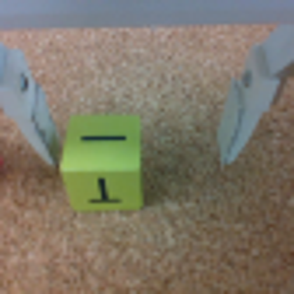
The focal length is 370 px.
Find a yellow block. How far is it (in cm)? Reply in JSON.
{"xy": [103, 162], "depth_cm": 15.3}
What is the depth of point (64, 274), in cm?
15.8
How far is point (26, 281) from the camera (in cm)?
15.7
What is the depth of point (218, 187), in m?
0.18
